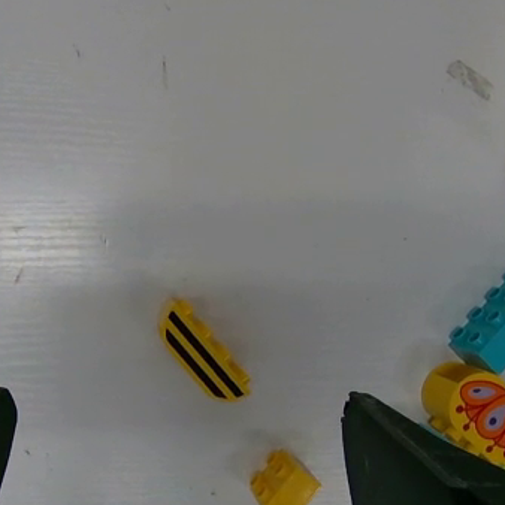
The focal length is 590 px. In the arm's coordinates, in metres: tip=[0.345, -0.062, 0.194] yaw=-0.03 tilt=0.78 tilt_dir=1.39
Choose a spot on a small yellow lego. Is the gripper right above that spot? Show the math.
Small yellow lego: at (284, 486)
Going straight down, the gripper lands at: (135, 331)
Gap right in the picture ≈ 0.080 m
Gap up in the picture ≈ -0.084 m
Picture right, in the arm's axes = (cos(yaw), sin(yaw)) = (cos(-0.03), sin(-0.03)) = (1.000, -0.030)
Picture up, in the arm's axes = (-sin(yaw), cos(yaw)) = (0.030, 1.000)
Move = gap right × picture right + gap up × picture up = 0.080 × (1.000, -0.030) + (-0.084) × (0.030, 1.000) = (0.077, -0.086) m
Target = tip + move = (0.345, -0.062) + (0.077, -0.086) = (0.422, -0.148) m
Length of the move = √(0.077² + (-0.086)²) = 0.115 m
Lined up (within 0.02 m)? 0.115 ≥ 0.02, so no
